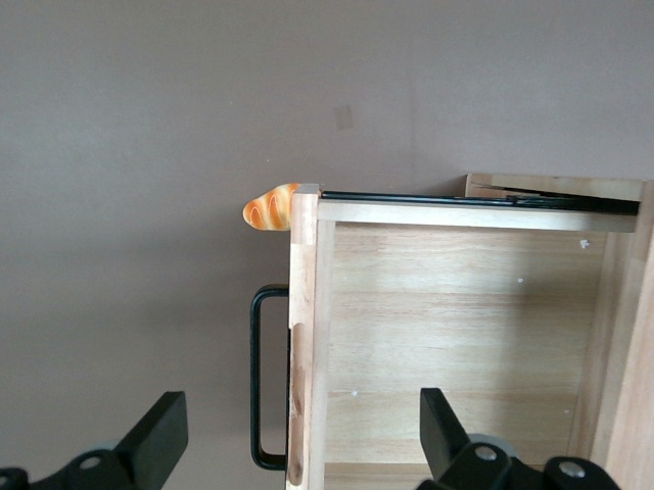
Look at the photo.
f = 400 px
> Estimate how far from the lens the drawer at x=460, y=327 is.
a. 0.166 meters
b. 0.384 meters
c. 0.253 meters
b
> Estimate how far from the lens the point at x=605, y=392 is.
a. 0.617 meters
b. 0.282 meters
b
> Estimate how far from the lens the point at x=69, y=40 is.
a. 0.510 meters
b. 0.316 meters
a
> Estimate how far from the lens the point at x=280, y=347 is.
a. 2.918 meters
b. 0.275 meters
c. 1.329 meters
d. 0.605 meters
d
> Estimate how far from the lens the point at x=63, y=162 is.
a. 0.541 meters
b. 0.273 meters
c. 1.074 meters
a
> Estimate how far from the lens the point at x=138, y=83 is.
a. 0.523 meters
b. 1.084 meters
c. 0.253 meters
a
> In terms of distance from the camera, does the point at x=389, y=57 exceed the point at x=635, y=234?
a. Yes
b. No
a
